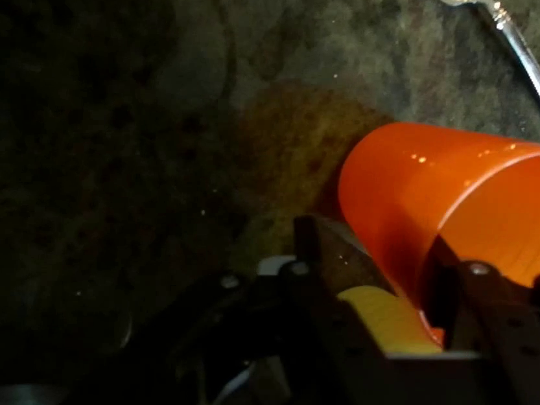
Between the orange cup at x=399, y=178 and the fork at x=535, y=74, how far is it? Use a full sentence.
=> The distance from the fork at x=535, y=74 to the orange cup at x=399, y=178 is 5 inches.
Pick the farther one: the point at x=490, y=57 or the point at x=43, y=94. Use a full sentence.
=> Between the point at x=490, y=57 and the point at x=43, y=94, the greater distance from the camera belongs to the point at x=490, y=57.
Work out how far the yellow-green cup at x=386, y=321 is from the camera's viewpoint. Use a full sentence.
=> The distance between the camera and the yellow-green cup at x=386, y=321 comes out to 8 inches.
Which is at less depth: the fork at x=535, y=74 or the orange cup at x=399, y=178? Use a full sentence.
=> Between the fork at x=535, y=74 and the orange cup at x=399, y=178, the one that comes first in depth is the orange cup.
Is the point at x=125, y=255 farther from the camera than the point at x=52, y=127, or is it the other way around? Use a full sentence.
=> Between the point at x=125, y=255 and the point at x=52, y=127, the object deeper in the scene is the point at x=125, y=255.
